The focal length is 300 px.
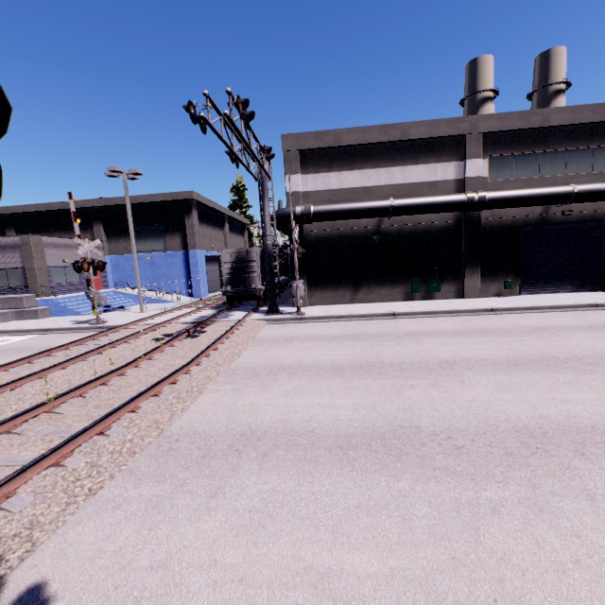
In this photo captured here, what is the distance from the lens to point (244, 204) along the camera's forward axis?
54.5 m

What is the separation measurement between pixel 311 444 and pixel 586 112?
79.4ft

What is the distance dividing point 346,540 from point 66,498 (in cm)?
392

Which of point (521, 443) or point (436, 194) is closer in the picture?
point (521, 443)

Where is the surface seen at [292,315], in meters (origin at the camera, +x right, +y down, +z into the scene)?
(-0.56, 0.72, 16.95)

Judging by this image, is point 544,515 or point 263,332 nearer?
point 544,515

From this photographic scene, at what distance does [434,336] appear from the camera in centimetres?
1202

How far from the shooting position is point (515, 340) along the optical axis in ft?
35.3

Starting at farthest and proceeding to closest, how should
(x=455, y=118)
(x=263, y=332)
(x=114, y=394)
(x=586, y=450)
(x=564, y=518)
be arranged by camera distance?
(x=455, y=118) > (x=263, y=332) > (x=114, y=394) > (x=586, y=450) > (x=564, y=518)

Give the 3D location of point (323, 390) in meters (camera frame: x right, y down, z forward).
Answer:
(0.53, 2.21, 7.56)

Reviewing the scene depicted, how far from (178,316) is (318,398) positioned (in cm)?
1369

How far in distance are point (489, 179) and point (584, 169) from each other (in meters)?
5.46

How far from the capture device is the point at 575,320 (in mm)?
13078

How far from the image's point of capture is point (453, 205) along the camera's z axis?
1756 centimetres

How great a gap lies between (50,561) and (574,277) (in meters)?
25.9

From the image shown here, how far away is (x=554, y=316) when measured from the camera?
14.2 metres

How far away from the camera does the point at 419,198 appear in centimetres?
1772

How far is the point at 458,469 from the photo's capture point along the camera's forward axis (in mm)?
4527

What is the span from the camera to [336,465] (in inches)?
188

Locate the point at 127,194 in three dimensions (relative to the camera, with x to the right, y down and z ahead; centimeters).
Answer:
(-1219, -753, 2103)

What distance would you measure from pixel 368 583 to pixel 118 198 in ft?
119

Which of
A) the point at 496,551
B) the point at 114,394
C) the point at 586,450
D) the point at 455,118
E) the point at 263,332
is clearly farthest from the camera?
the point at 455,118

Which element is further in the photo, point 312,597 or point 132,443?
point 132,443
